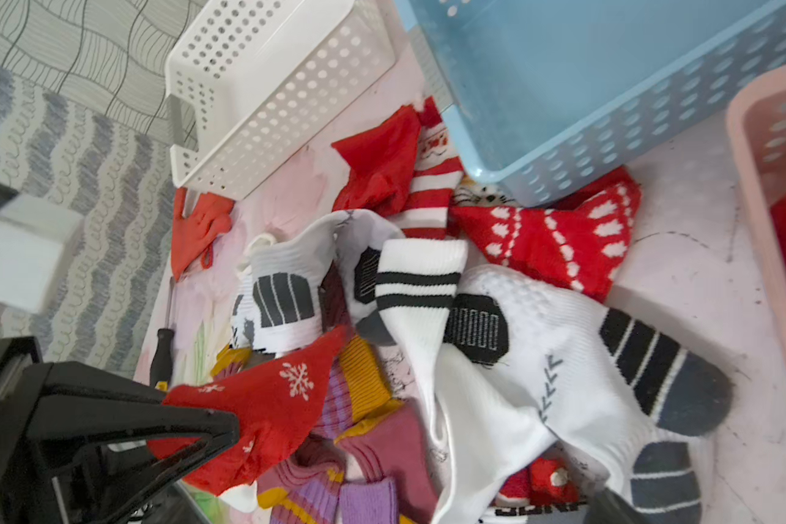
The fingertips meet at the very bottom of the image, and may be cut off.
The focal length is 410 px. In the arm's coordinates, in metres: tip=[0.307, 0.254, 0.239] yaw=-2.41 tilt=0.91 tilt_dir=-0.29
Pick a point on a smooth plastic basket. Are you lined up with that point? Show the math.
Smooth plastic basket: at (588, 36)
Spot straight below the gripper: (575, 450)
Gap right in the image ≈ 0.043 m
Gap up in the image ≈ 0.274 m
Image right, in the arm's axes = (cos(yaw), sin(yaw)) = (cos(-2.41), sin(-2.41)) = (-0.744, -0.668)
Image up, in the arm's axes = (-sin(yaw), cos(yaw)) = (0.668, -0.744)
Move = gap right × image right + gap up × image up = 0.043 × (-0.744, -0.668) + 0.274 × (0.668, -0.744) = (0.151, -0.233) m
Target = tip + move = (0.307, 0.254) + (0.151, -0.233) = (0.458, 0.021) m
Length of the move = √(0.151² + (-0.233)²) = 0.278 m
Lined up (within 0.02 m)? 0.278 ≥ 0.02, so no
